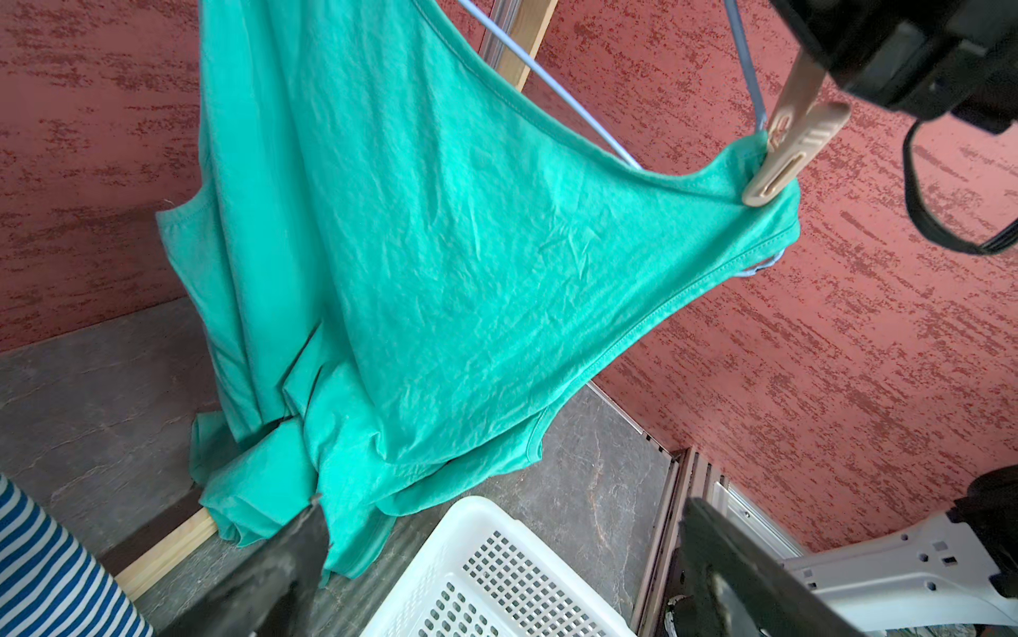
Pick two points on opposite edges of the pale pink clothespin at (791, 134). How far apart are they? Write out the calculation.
Actual size ≈ 2.8 cm
Edges: (766, 123), (823, 148)
Apparent size = √((823 - 766)² + (148 - 123)²) = 62 px
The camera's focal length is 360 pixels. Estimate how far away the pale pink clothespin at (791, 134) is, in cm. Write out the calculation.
Distance from the camera = focal length × actual size / apparent size = 360 × 2.8 / 62 = 16.3 cm
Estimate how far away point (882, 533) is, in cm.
59.3
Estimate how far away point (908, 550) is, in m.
0.290
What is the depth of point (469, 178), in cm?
22.8
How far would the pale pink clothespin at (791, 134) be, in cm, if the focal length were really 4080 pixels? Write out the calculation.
Distance from the camera = focal length × actual size / apparent size = 4080 × 2.8 / 62 = 184.3 cm
